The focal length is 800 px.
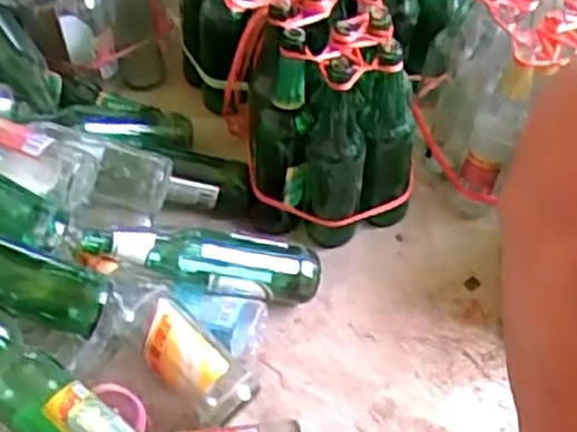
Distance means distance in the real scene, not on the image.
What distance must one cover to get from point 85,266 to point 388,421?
1.182 feet

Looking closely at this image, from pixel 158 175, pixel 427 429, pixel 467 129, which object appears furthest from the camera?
pixel 467 129

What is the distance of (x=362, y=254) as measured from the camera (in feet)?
3.324

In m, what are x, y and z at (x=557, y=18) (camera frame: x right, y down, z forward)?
(0.309, -0.228, 0.905)

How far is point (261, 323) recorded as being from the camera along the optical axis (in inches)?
35.52

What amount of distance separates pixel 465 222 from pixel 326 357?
26.6 cm

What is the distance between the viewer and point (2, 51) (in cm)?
111.4

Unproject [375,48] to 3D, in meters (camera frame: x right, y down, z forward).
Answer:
(0.097, -0.185, 0.881)

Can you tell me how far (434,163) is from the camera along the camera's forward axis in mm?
1069

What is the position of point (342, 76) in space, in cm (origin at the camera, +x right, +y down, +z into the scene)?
(5.8, -14.9, 85.2)

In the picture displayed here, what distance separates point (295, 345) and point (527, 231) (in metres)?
0.531

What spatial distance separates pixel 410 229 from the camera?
1.025 m

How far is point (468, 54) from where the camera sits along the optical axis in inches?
39.54

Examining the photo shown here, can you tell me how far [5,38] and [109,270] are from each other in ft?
1.478

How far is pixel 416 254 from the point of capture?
100.9 cm

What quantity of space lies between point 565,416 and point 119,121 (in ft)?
2.369

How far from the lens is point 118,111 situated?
1.077 meters

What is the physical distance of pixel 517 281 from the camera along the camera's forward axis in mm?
461

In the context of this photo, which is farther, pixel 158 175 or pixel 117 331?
pixel 158 175

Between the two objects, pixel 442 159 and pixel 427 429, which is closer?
pixel 427 429

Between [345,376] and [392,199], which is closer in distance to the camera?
[345,376]

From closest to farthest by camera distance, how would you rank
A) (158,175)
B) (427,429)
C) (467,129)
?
(427,429)
(158,175)
(467,129)

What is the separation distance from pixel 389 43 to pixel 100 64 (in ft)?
1.563
